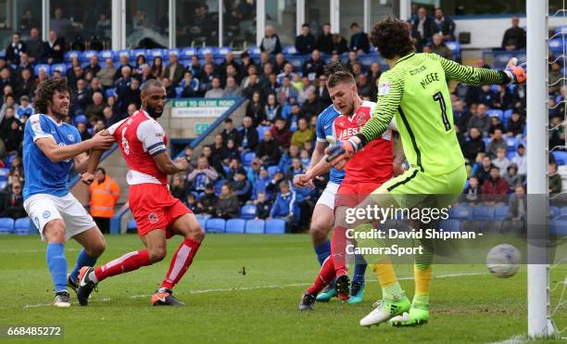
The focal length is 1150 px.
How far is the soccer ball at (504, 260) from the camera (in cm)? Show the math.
Edge pixels: (485, 260), (521, 260)
Physical size ≈ 28.5 cm
Size in pixels = 521 − 485 = 36 px
Distance from the camera = focal length × physical size / size in pixels = 1150 × 28.5 / 36 = 910.4 cm
